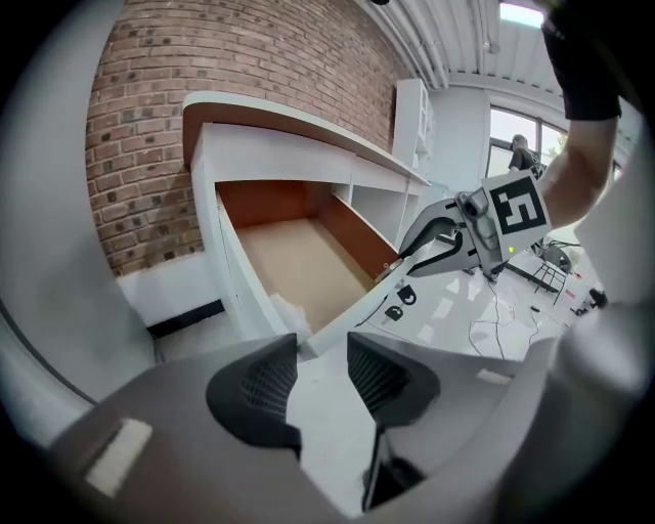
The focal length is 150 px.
Input: Can you tell how far the spot at pixel (449, 310) is from the camera?
Options: 85 centimetres | 44 centimetres
Output: 85 centimetres
Input: Tell me how far into the scene the spot at pixel (314, 244) sits, measured from the camera.
Options: 66 centimetres | 39 centimetres
Output: 39 centimetres
Input: Tell me the distance from the camera to the spot at pixel (364, 171).
Options: 24 centimetres | 120 centimetres | 70 centimetres | 41 centimetres
Output: 41 centimetres
Input: Which object lies further away from the lens, the spot at pixel (231, 271) or the spot at pixel (342, 248)?
Options: the spot at pixel (342, 248) | the spot at pixel (231, 271)
Output: the spot at pixel (342, 248)
Input: How far away does the spot at pixel (403, 353) sit from the point where this was shot?
Options: 4 centimetres | 10 centimetres | 6 centimetres
Output: 6 centimetres
Input: How far does the camera sit from the spot at pixel (349, 206)?
Options: 115 centimetres | 38 centimetres | 22 centimetres | 66 centimetres
Output: 38 centimetres
Input: Distance, the spot at pixel (231, 271) to the spot at pixel (403, 353)?
Options: 13 centimetres | 24 centimetres
Output: 24 centimetres
